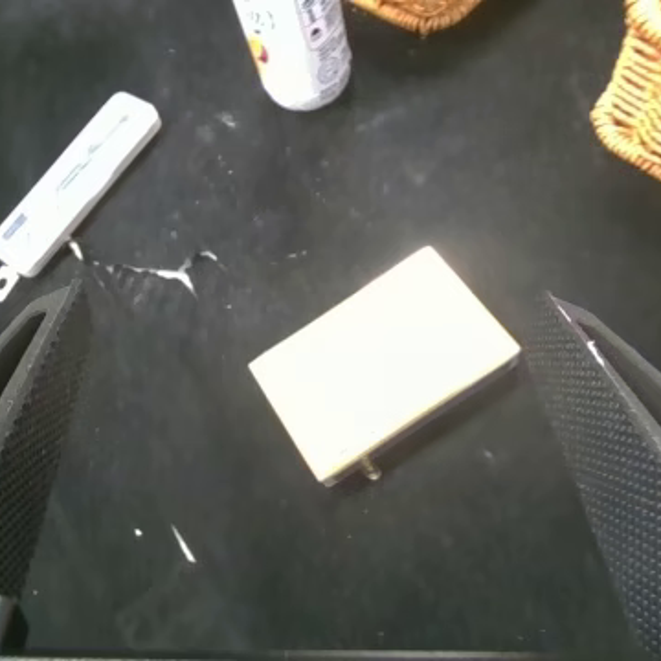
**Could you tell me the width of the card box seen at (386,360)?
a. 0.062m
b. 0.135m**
a. 0.062m

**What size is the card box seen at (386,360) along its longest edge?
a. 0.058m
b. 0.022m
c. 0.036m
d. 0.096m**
d. 0.096m

